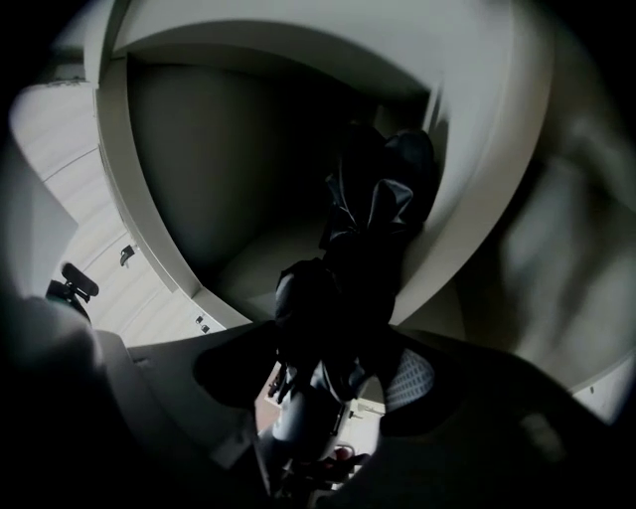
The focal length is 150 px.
### Estimate how far from the lens the spot at x=445, y=258 is. (Unit: millimetres) Roughly is fine.
approx. 53 mm

### Estimate how far from the lens the spot at x=193, y=295 is. (Unit: millimetres) Roughly is fine.
approx. 166 mm

### Estimate how far from the lens the spot at x=195, y=289 is. (Unit: millimetres) Roughly is fine.
approx. 166 mm

### Estimate how far from the lens the spot at x=242, y=151 is. (Unit: millimetres) Roughly is fine.
approx. 179 mm

### Estimate how far from the lens the spot at x=308, y=249 is. (Unit: millimetres) Roughly is fine.
approx. 288 mm

### Estimate how far from the lens the spot at x=195, y=311 is. (Unit: millimetres) Roughly is fine.
approx. 378 mm

